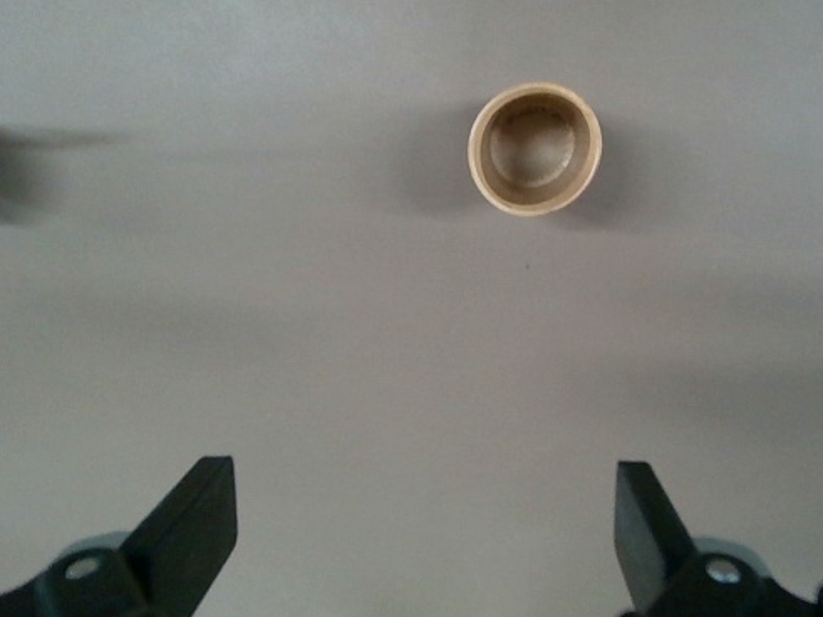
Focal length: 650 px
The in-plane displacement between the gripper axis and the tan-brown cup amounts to 6.1 cm to the right and 10.0 cm up.
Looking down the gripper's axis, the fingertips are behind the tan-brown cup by 35.8 cm.
